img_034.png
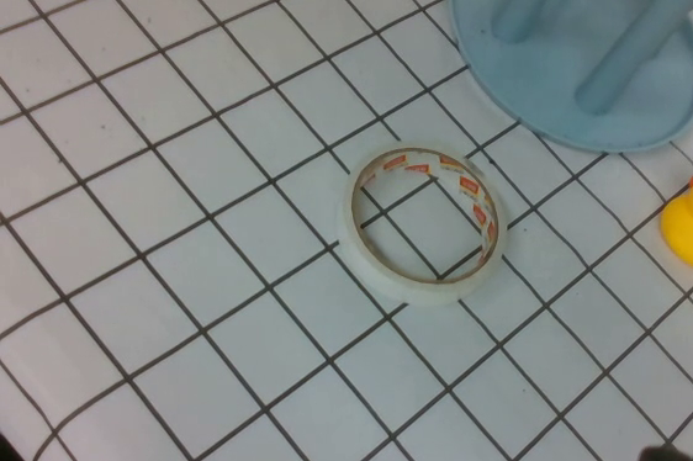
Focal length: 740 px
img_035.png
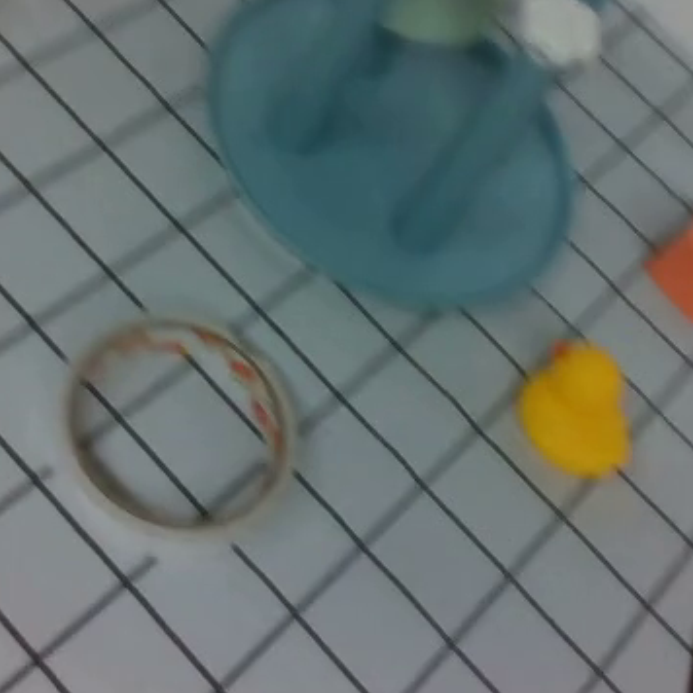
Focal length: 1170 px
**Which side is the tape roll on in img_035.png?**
left

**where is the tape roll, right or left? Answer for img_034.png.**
right

